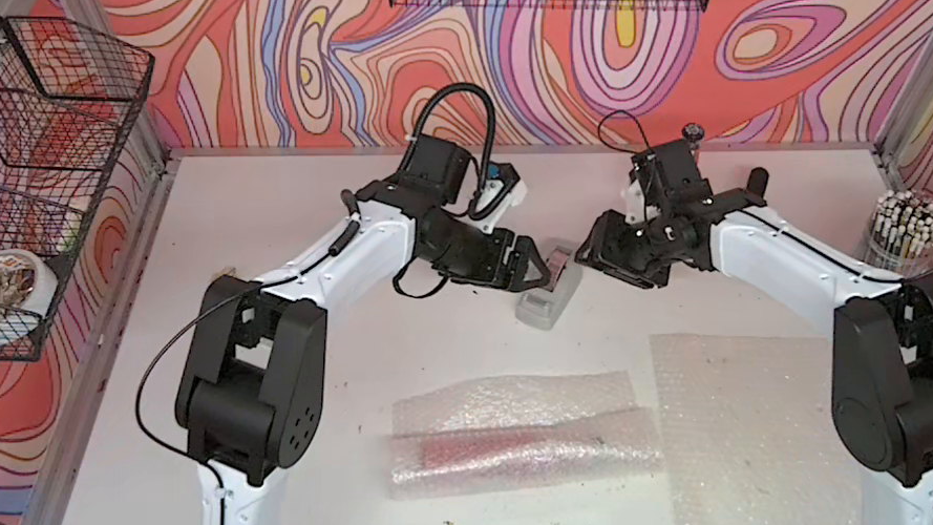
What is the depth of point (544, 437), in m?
0.865
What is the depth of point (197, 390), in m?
0.567
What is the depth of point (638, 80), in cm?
117.2
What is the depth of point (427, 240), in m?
0.755
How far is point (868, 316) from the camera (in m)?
0.547
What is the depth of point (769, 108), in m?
1.222
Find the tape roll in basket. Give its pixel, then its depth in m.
(23, 279), 0.727 m
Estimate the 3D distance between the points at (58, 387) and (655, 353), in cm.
77.6
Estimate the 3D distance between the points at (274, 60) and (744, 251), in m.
0.762
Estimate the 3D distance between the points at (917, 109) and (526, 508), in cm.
85.9
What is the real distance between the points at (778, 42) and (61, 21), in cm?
93.3
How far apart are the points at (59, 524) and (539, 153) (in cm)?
82.7
